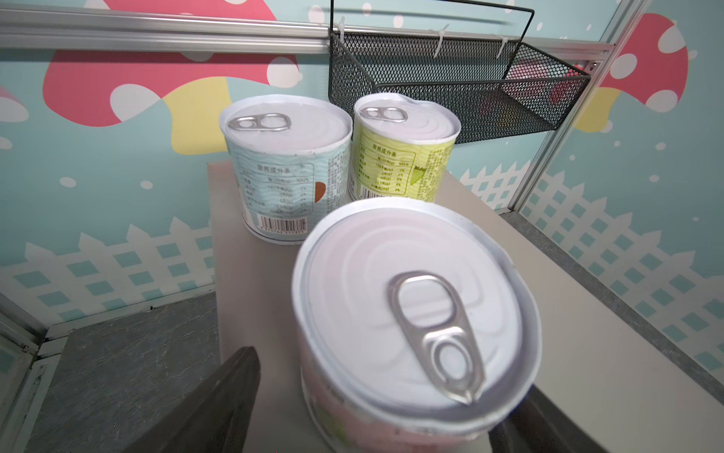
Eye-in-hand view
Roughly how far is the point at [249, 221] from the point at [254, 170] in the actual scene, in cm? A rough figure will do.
4 centimetres
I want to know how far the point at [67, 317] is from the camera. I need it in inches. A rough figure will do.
18 inches
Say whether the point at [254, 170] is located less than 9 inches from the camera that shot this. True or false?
True
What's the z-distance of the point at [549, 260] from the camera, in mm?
180 millimetres
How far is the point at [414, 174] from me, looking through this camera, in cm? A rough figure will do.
17 centimetres
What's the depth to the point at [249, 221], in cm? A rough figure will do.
16 centimetres
